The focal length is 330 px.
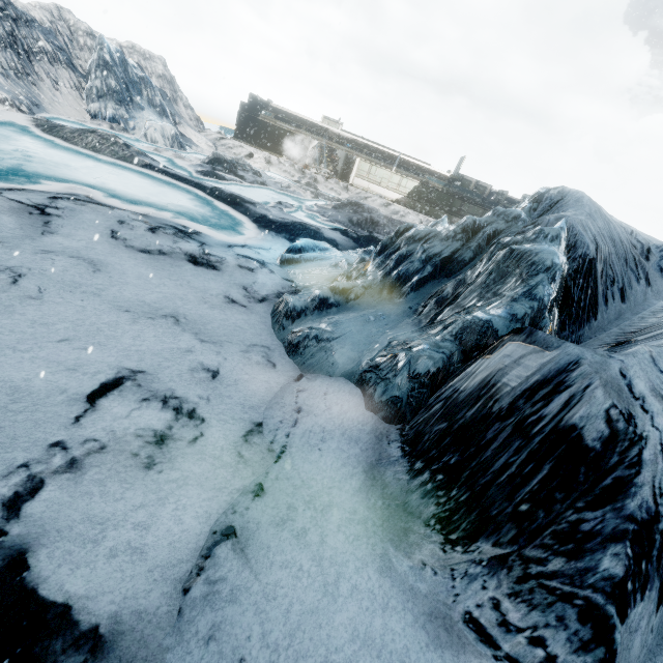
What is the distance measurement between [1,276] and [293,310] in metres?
5.56

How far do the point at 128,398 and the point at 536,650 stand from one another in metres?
5.33

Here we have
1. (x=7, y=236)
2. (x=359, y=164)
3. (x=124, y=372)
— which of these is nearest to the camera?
(x=124, y=372)

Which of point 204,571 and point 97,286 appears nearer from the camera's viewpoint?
point 204,571

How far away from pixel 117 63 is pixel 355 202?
2147 centimetres

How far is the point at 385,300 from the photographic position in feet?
24.8

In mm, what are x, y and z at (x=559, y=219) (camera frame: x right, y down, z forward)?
(4597, -2262, 6672)

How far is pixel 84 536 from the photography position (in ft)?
10.9

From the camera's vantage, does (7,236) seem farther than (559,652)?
Yes

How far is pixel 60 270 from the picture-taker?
707cm

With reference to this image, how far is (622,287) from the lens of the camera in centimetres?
705

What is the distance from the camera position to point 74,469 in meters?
3.75

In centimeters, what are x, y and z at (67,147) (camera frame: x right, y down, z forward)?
(-1295, -903, 1628)

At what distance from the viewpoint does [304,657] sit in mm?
2803

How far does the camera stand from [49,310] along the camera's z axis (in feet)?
19.7

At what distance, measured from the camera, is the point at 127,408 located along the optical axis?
15.3 ft

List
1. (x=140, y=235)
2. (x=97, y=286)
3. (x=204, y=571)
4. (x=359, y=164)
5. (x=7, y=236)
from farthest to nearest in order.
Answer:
(x=359, y=164)
(x=140, y=235)
(x=7, y=236)
(x=97, y=286)
(x=204, y=571)

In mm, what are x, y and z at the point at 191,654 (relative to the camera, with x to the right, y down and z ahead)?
(-1183, 2721, 2795)

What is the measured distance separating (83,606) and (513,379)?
4722 millimetres

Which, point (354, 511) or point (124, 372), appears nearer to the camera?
point (354, 511)

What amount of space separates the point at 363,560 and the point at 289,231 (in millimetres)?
13808

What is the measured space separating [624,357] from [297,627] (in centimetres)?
397

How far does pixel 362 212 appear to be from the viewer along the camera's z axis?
74.4 ft
